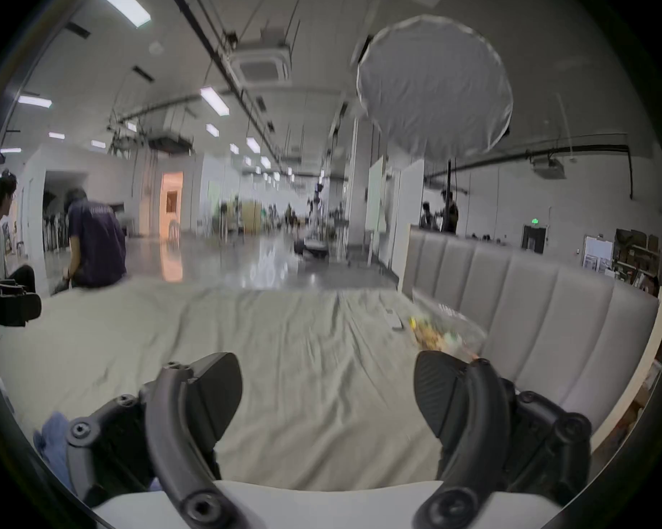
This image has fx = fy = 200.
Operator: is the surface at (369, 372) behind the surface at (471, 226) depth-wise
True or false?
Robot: false
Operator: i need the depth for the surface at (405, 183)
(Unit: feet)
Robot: ~9.8 ft
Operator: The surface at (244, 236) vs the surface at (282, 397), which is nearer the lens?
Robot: the surface at (282, 397)
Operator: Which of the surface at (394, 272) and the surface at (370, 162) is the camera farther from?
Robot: the surface at (370, 162)
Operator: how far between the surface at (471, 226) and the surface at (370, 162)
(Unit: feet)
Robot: ~17.5 ft
